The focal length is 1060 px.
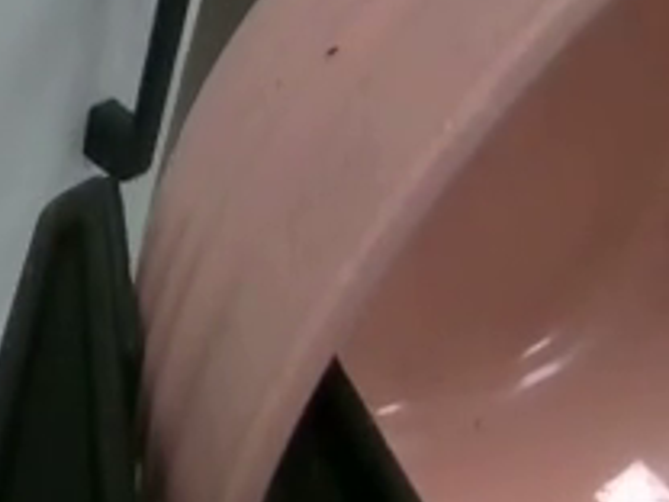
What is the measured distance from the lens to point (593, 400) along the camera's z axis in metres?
0.174

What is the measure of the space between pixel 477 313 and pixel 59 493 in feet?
0.315

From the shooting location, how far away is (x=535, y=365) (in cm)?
17.1

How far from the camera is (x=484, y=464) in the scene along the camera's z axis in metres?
0.168

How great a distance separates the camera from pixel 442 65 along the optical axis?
0.073 m

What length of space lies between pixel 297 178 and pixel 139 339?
0.080 ft

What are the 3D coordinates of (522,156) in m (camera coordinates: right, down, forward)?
(0.024, -0.013, 0.152)

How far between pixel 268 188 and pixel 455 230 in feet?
0.243

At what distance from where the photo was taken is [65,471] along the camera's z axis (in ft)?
0.252

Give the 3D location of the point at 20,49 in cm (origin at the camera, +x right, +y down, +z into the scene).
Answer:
(-9.2, -6.0, 30.0)

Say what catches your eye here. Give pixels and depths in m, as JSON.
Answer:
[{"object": "bowl", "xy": [660, 239], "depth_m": 0.169}]

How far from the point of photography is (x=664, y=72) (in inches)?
6.06

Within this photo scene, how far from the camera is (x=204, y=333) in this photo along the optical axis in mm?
81

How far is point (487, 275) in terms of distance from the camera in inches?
6.29

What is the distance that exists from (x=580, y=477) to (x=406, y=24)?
0.367 ft
